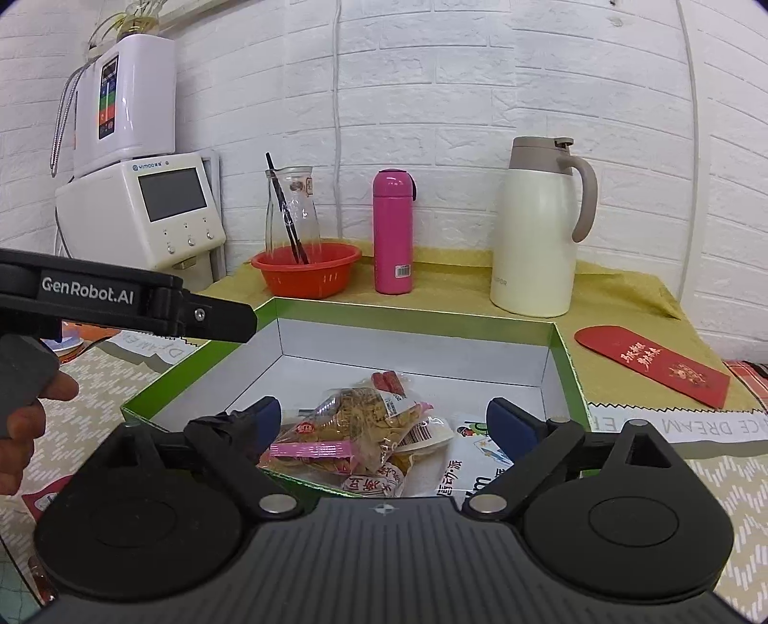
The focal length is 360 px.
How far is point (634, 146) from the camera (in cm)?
45.4
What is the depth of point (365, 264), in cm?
67.5
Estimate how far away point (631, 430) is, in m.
0.076
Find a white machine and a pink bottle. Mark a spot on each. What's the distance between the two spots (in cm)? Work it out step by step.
White machine: at (142, 213), depth: about 53.1 cm
Pink bottle: at (393, 185), depth: about 53.0 cm
Gap in the image plane: about 45.9 cm
Depth gap = 53.1 - 53.0 = 0.1 cm
Total distance = sqrt(gap in the image plane^2 + depth gap^2) = sqrt(45.9^2 + 0.1^2) = 45.9 cm
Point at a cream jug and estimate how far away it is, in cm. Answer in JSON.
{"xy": [540, 224], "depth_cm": 45.4}
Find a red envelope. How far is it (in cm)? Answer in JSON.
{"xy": [641, 358], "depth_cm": 35.6}
